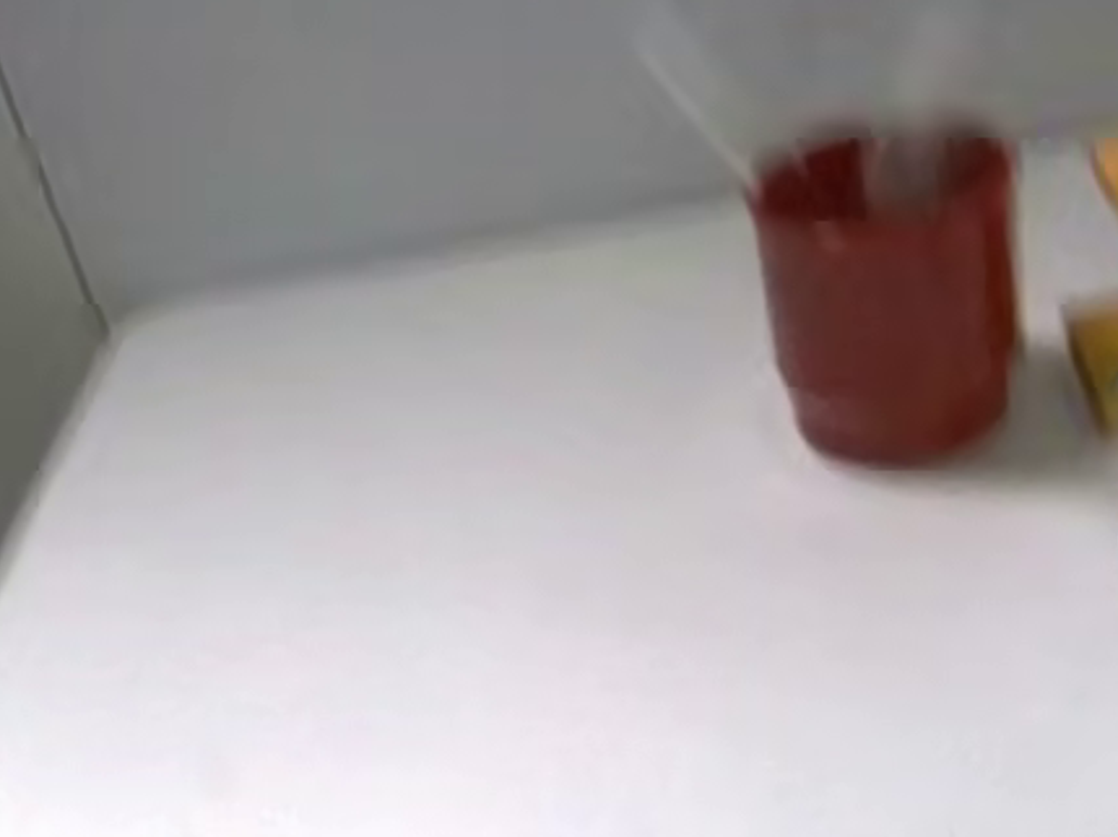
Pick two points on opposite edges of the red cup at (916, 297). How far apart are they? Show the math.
Actual span ~ 7.2 cm
Endpoints: (767, 300), (1011, 296)
Apparent span = sqrt((1011 - 767)**2 + (300 - 296)**2) = 244 px
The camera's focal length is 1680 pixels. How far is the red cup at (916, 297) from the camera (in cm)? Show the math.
Depth = focal length * actual span / apparent span = 1680 * 7.2 / 244 = 49.6 cm
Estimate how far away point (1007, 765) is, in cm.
42.8
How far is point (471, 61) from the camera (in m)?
0.710
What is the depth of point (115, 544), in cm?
63.3
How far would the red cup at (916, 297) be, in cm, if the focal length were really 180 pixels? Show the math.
Depth = focal length * actual span / apparent span = 180 * 7.2 / 244 = 5.3 cm
